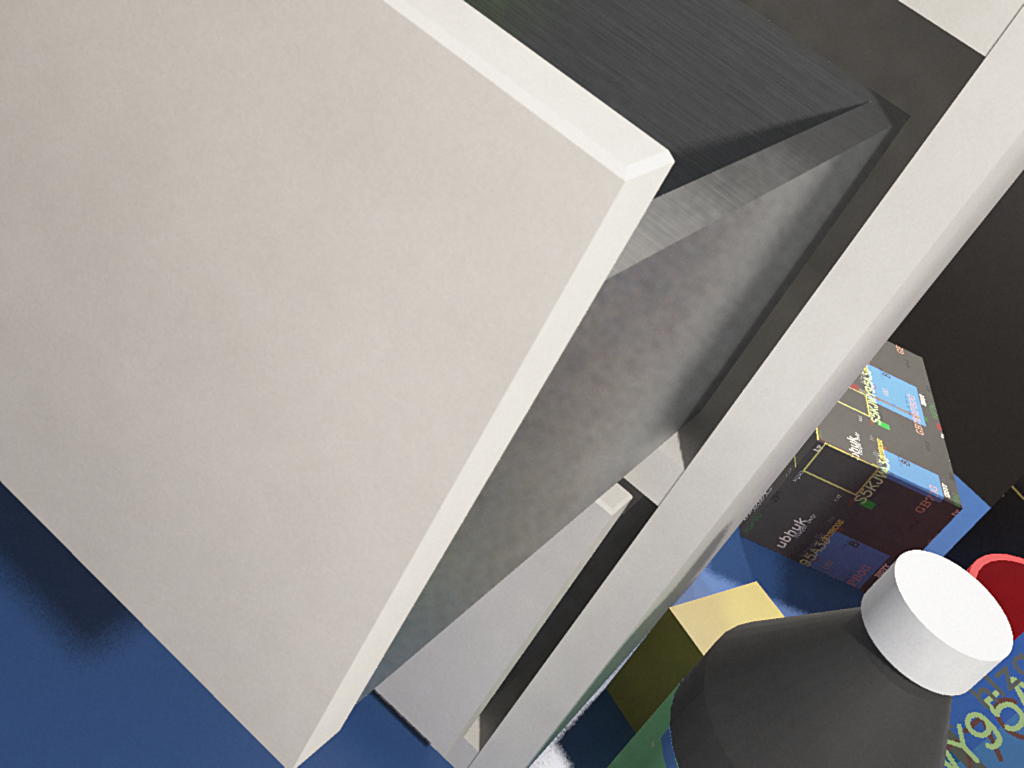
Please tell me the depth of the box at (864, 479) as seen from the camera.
0.51 metres or so.

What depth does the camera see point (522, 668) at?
The camera is 0.40 metres from point (522, 668).

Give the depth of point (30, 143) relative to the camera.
Around 0.17 metres.

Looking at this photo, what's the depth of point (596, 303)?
It's about 0.15 metres away.

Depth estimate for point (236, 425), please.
Estimated at 0.16 metres.

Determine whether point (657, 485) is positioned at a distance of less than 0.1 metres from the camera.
No

